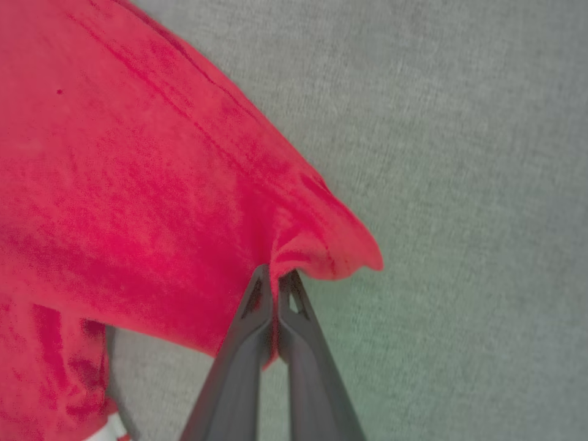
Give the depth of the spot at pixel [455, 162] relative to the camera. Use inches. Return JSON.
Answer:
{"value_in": 5.8}
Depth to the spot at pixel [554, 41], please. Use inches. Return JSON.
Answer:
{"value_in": 5.9}
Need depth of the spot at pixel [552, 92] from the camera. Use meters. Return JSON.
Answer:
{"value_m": 0.148}
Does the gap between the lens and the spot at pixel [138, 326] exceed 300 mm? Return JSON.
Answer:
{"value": false}
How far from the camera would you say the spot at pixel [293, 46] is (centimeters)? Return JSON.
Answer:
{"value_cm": 14.3}
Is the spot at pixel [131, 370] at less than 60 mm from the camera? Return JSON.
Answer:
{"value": false}
